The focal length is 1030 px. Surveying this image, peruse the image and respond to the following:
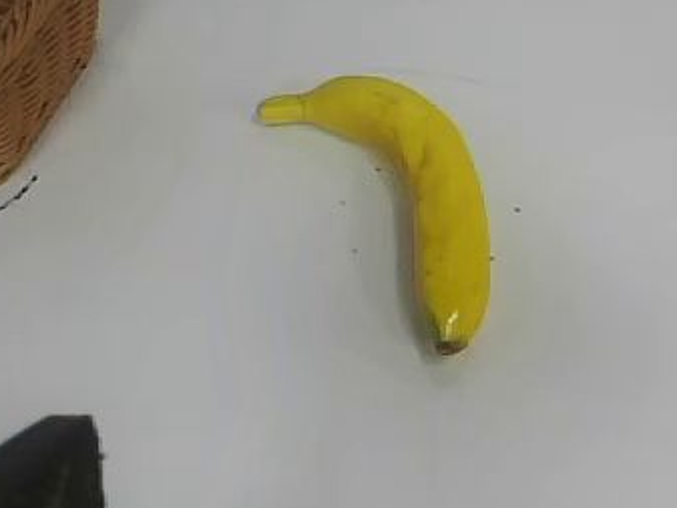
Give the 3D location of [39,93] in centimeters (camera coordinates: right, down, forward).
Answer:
(-14.5, -7.9, 52.9)

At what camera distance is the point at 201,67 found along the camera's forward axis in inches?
23.42

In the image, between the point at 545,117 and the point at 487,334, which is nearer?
the point at 487,334

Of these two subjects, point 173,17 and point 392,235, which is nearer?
point 392,235

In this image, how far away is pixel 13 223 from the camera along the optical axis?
0.517m

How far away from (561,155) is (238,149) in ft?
0.555

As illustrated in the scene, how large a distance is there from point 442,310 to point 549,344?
56mm

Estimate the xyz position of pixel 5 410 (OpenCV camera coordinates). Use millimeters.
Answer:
(-134, 63, 443)

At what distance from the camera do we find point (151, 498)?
410 mm

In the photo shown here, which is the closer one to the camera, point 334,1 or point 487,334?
point 487,334

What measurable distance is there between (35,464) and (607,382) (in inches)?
14.06

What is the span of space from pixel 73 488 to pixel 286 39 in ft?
1.697

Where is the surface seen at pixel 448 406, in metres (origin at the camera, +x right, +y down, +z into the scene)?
(0.046, 0.064, 0.429)

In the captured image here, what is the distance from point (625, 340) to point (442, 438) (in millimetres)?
97

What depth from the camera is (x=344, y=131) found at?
0.540m

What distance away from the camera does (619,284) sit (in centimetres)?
46.9

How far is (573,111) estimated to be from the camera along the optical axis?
55.6 cm

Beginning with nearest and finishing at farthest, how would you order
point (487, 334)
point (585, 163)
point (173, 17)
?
point (487, 334)
point (585, 163)
point (173, 17)

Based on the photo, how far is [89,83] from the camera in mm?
589

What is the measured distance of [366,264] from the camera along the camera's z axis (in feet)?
1.593

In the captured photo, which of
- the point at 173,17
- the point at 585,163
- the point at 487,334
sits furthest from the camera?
the point at 173,17

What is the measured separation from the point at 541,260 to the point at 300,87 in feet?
0.588

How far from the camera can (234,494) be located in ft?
1.341
